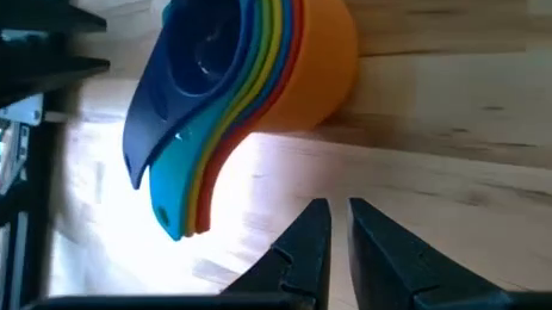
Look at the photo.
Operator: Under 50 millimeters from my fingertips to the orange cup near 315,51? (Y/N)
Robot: N
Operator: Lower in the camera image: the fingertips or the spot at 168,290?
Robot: the spot at 168,290
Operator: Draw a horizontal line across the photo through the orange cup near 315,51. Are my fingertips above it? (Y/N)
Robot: N
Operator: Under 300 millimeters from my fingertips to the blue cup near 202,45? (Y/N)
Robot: Y
